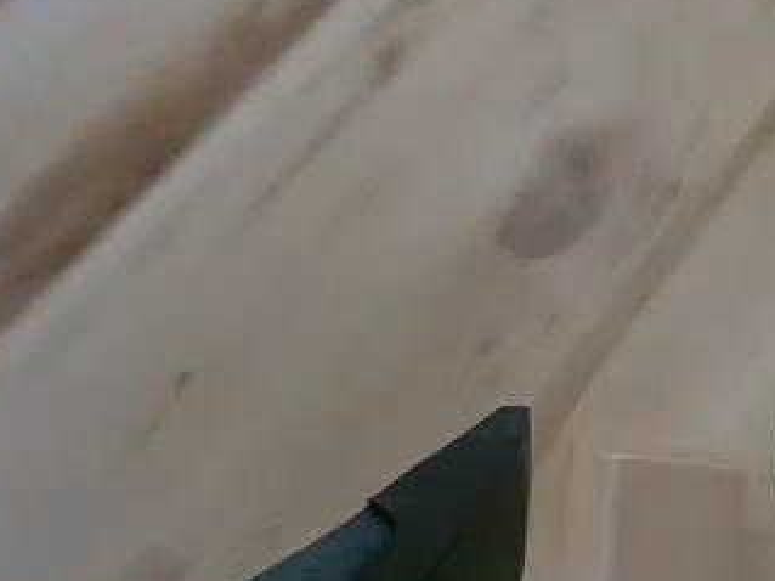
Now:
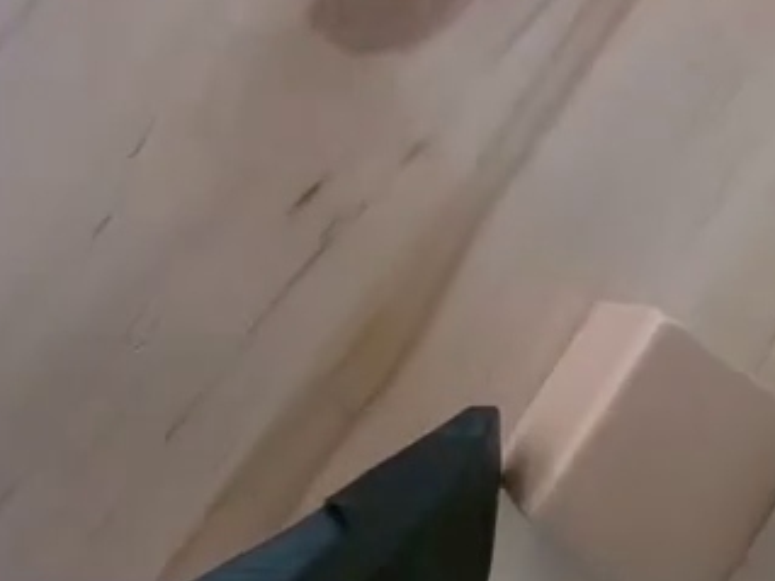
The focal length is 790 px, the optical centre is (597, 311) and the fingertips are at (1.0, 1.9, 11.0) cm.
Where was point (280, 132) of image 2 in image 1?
[470, 307]
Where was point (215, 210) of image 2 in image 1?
[425, 356]
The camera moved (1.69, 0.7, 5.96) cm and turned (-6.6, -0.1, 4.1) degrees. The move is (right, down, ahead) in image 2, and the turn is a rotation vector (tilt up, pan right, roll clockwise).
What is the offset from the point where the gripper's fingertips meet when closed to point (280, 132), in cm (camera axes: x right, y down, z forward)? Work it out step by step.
Same point in image 1: (470, 307)
Lens distortion: small
Corrected for the turn = (470, 307) rotated by (6.6, 0.1, -4.1) degrees = (467, 225)
Shift in x = 467 - 280 = 187 px
Pixels from centre = 467 - 597 = -130 px
Depth = (focal length * move right - pixels from centre * move ahead) / shift = (790 * 1.69 - (-130) * 5.96) / 187 = (1335.1 - (-774.8)) / 187 = 2109.9 / 187 = 11.3 cm
Right of the camera = (x - centre x) * depth / focal length = (280 - 597) * 11.3 / 790 = -4.5 cm
Down from the camera = (y - centre y) * depth / focal length = (132 - 311) * 11.3 / 790 = -2.6 cm
Offset = (right, down, depth) - fingertips = (-4.5, -2.6, 11.3) - (1.0, 1.9, 11.0) = (-5.5, -4.5, 0.3) cm
Between the fingers? no
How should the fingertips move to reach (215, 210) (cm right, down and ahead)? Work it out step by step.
Same point in image 1: (425, 356)
Lens distortion: small
Corrected for the turn = (425, 356) rotated by (6.6, 0.1, -4.1) degrees = (427, 277)
Shift in x = 427 - 215 = 212 px
Pixels from centre = 427 - 597 = -170 px
Depth = (focal length * move right - pixels from centre * move ahead) / shift = (790 * 1.69 - (-170) * 5.96) / 212 = (1335.1 - (-1013.2)) / 212 = 2348.3 / 212 = 11.1 cm
Right of the camera = (x - centre x) * depth / focal length = (215 - 597) * 11.1 / 790 = -5.4 cm
Down from the camera = (y - centre y) * depth / focal length = (210 - 311) * 11.1 / 790 = -1.4 cm
Offset = (right, down, depth) - fingertips = (-5.4, -1.4, 11.1) - (1.0, 1.9, 11.0) = (-6.4, -3.3, 0.1) cm
Between the fingers? no
